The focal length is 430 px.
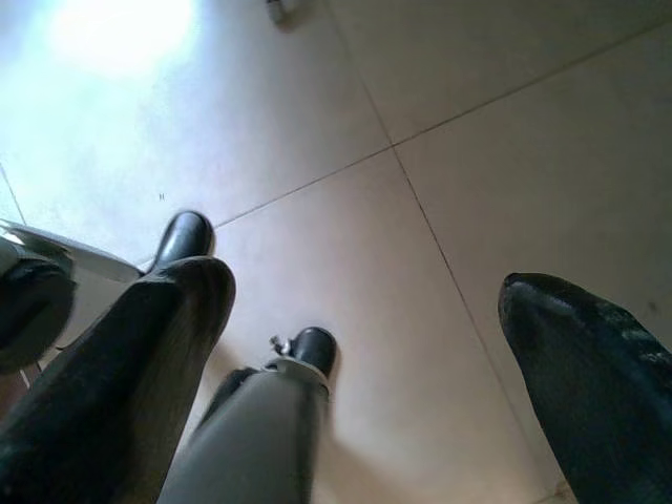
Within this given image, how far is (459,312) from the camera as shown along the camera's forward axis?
2.042ft

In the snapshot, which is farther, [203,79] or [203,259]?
[203,79]

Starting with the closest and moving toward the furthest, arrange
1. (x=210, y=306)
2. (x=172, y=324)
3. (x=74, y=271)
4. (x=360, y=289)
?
(x=172, y=324)
(x=210, y=306)
(x=74, y=271)
(x=360, y=289)

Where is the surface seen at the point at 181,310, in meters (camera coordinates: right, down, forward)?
(-0.026, 0.011, 0.072)

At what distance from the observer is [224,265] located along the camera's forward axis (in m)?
0.102

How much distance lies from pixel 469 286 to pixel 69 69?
0.682 metres

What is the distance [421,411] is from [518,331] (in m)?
0.589

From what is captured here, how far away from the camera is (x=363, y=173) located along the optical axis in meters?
0.624

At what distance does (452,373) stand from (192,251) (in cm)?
41.5

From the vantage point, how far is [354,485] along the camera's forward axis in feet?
2.094

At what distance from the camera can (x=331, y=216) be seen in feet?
2.052

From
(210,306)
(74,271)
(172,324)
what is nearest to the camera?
(172,324)

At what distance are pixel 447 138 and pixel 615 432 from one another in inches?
23.55

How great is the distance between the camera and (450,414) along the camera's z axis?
0.628 m

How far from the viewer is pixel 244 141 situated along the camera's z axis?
62.9 centimetres

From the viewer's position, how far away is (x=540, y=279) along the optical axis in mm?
89

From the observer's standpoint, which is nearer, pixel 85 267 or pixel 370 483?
pixel 85 267

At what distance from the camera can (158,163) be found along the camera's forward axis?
635 millimetres

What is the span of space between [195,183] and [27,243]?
0.339 m

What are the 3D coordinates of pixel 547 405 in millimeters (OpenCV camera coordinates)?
(41, 31, 82)

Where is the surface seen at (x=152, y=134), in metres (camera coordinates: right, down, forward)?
(-0.274, -0.168, 0.635)

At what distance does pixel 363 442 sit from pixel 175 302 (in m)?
0.635

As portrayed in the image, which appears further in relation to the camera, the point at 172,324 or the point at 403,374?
the point at 403,374
